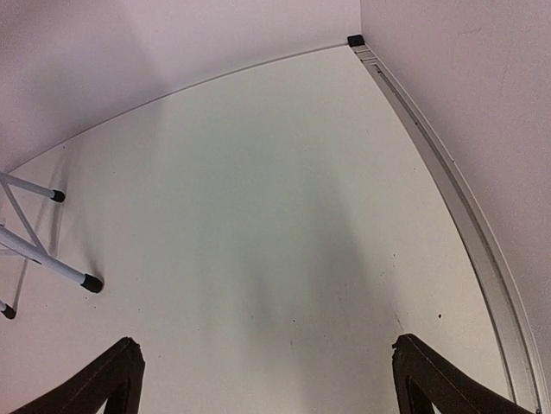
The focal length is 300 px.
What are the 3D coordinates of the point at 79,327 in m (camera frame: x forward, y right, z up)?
(0.306, -0.253, -0.156)

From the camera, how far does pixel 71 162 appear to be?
486 mm

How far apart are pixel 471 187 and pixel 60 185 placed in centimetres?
66.1

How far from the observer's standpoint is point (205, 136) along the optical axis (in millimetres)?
427

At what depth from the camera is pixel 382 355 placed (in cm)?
23.7

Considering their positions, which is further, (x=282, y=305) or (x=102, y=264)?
(x=102, y=264)

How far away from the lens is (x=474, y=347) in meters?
0.217

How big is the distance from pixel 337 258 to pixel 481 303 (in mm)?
160

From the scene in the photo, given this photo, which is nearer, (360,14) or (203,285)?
(203,285)

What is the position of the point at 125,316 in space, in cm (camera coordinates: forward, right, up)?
(30.3, -17.6, -12.9)

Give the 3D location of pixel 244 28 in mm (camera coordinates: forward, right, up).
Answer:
(458, -53, 314)

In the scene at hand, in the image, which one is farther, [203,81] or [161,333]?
[203,81]

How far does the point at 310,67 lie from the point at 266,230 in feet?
0.992

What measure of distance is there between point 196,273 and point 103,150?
12.92 inches

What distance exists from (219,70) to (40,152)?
48.3 centimetres

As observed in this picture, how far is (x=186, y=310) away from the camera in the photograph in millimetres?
295

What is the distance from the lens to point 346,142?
0.368 metres

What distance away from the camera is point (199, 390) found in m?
0.250

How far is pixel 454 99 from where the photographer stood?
0.943 feet

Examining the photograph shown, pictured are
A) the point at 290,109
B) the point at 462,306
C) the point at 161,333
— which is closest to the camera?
the point at 462,306

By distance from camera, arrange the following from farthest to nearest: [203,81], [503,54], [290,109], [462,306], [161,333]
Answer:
[203,81] → [290,109] → [161,333] → [462,306] → [503,54]

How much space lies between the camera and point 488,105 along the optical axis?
0.233 m

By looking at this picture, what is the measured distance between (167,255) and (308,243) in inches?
6.52
